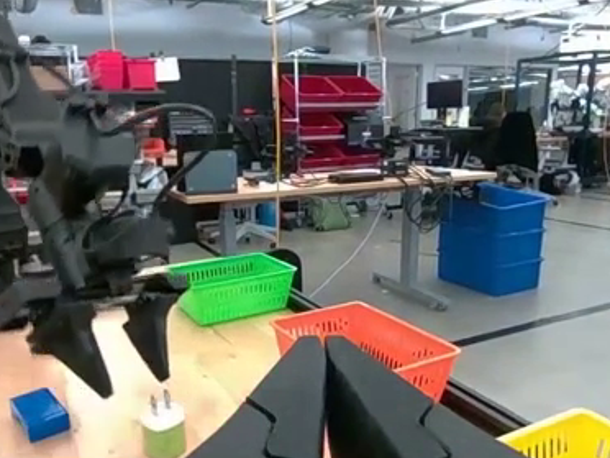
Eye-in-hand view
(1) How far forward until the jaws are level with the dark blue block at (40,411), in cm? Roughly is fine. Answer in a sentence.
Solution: In the gripper's forward direction, the gap from the tips to the dark blue block at (40,411) measures 29 cm.
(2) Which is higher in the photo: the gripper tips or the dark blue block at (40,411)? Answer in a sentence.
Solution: In the photo, the gripper tips appear higher than the dark blue block at (40,411).
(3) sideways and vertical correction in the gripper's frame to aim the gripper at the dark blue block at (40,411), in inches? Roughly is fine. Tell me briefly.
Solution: Go 8 in left and 9 in down.
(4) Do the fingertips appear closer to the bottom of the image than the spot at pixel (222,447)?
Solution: No.
